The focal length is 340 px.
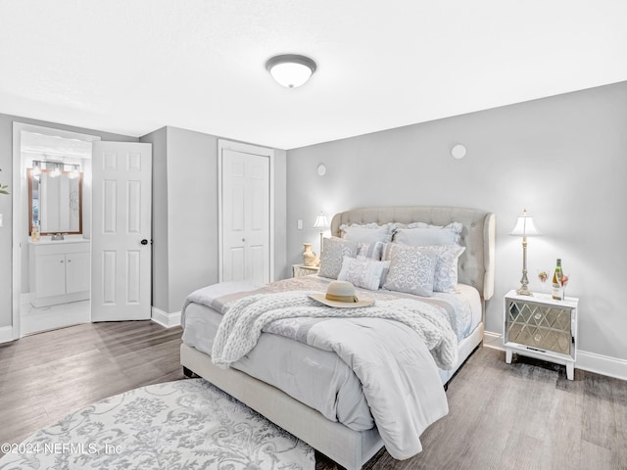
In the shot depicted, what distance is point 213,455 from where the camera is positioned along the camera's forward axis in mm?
1803

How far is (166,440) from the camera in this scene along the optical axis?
1925 millimetres

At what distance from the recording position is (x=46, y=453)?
181 cm

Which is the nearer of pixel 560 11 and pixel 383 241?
pixel 560 11

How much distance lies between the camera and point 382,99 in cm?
305

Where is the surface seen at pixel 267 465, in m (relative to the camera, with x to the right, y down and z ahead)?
(-0.23, 1.19, 1.73)

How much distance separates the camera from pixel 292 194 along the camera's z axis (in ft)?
17.2

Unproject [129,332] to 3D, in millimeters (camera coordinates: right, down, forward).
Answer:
(-2031, 1078, 3725)

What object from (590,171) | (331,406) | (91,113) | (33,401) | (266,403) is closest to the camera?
(331,406)

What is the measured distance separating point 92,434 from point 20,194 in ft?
9.18

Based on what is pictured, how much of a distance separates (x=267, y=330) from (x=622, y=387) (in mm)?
2724

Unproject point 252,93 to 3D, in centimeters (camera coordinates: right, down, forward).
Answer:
(-53, -122, 291)

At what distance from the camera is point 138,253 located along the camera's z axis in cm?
416

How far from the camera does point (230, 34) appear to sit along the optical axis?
1.99 metres

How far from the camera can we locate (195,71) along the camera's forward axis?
8.17 feet

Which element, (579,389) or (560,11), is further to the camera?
(579,389)

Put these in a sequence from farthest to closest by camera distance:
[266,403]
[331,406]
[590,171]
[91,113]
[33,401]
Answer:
[91,113] > [590,171] > [33,401] > [266,403] > [331,406]

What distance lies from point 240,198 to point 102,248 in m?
1.78

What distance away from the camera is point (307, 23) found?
6.15ft

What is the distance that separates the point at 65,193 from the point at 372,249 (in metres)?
4.93

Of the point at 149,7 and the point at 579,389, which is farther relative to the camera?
the point at 579,389

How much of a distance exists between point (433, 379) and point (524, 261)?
5.94ft

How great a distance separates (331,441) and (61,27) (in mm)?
2690
